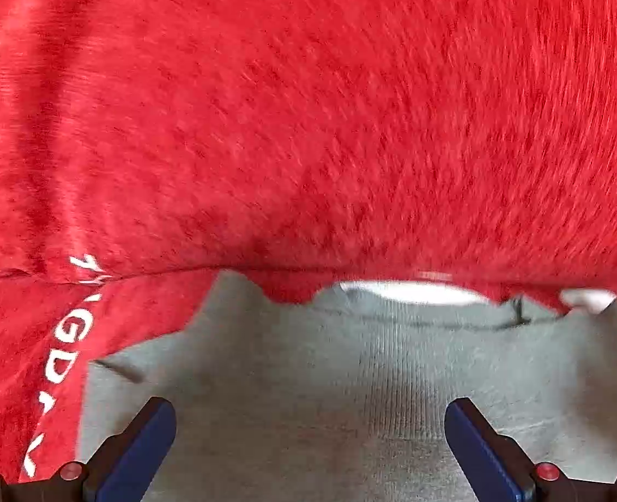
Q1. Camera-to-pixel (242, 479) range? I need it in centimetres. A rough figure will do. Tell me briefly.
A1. Depth: 13cm.

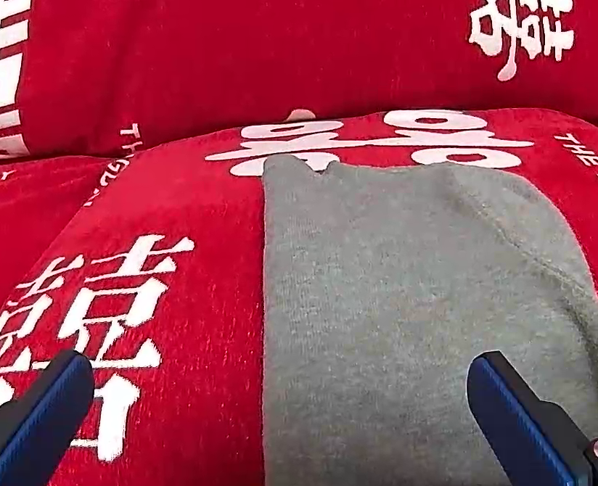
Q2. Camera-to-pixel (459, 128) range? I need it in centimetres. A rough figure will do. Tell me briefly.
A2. Depth: 55cm.

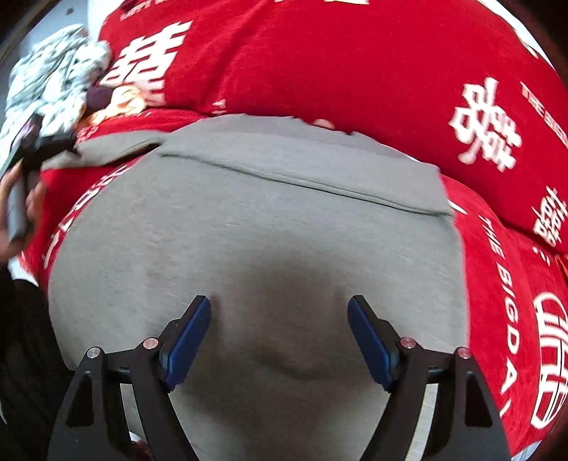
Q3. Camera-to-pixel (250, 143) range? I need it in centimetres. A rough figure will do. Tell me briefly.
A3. Depth: 25cm.

